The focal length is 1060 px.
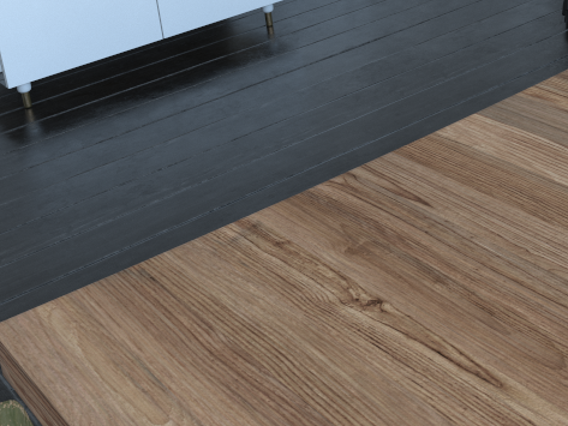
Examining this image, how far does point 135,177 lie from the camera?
3214 millimetres

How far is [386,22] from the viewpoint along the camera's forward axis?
4151 mm

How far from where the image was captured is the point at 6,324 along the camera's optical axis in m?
1.25

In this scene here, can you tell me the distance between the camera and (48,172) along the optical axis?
3.33 metres

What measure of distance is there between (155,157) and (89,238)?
0.47m

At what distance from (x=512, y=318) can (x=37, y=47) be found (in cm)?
286

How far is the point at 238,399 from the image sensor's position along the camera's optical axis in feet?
3.54

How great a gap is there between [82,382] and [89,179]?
7.08ft

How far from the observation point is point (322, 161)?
3.13 metres

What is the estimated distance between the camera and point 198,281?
1278 millimetres

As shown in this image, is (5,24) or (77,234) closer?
(77,234)

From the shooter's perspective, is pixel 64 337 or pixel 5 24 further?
pixel 5 24

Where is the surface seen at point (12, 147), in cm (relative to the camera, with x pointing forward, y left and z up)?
(354, 89, 22)

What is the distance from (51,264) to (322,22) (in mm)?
1842

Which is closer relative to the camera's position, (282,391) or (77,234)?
(282,391)

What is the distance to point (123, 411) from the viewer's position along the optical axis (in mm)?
1085

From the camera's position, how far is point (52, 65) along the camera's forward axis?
12.3 feet

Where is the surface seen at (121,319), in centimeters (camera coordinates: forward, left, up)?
(123, 18, -11)

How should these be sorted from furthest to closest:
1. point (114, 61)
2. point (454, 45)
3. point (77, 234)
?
point (114, 61), point (454, 45), point (77, 234)

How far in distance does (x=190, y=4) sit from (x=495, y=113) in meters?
2.56

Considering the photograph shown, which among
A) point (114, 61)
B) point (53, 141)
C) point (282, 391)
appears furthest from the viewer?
point (114, 61)

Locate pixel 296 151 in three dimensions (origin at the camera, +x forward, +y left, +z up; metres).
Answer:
(3.21, -0.04, 0.18)

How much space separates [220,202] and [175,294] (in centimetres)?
174
